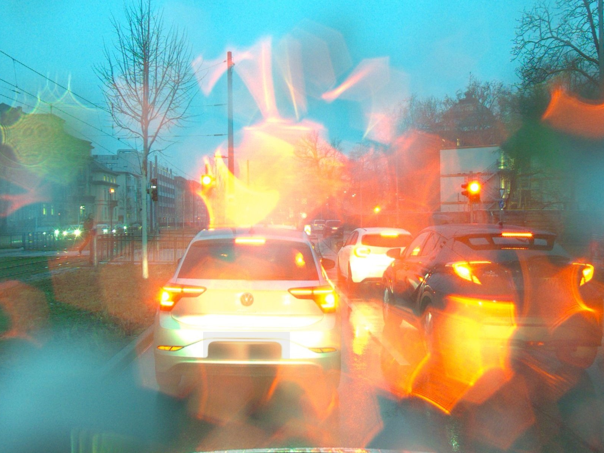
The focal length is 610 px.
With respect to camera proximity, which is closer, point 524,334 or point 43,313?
point 524,334

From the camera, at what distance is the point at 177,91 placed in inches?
559

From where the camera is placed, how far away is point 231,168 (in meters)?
31.6

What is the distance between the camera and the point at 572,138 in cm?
1453

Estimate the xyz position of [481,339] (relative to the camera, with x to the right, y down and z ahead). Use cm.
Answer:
(179, 107, 614)

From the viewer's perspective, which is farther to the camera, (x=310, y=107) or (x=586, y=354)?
(x=310, y=107)

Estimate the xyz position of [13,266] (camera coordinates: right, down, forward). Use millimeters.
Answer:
(-10334, 1368, 21671)

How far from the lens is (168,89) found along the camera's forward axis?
1469 centimetres

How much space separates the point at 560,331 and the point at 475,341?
2.69 feet

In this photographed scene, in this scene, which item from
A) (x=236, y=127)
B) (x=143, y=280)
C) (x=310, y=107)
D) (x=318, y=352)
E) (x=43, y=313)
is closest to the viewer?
(x=318, y=352)

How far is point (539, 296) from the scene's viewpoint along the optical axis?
608 centimetres

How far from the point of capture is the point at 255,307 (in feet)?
16.7

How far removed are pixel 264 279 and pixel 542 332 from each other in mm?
2872

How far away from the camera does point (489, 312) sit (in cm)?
611

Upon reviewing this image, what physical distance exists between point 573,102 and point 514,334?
10.2m

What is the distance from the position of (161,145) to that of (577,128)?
9853 millimetres

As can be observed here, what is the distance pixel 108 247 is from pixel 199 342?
18783 millimetres

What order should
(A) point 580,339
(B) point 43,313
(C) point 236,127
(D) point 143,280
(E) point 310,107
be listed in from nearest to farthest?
(A) point 580,339, (B) point 43,313, (D) point 143,280, (C) point 236,127, (E) point 310,107

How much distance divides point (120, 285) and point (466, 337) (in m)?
9.26

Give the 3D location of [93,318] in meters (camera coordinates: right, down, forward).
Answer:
(-3.00, 1.26, 8.72)

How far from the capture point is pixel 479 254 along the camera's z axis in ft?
20.3

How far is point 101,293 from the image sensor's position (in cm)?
1194
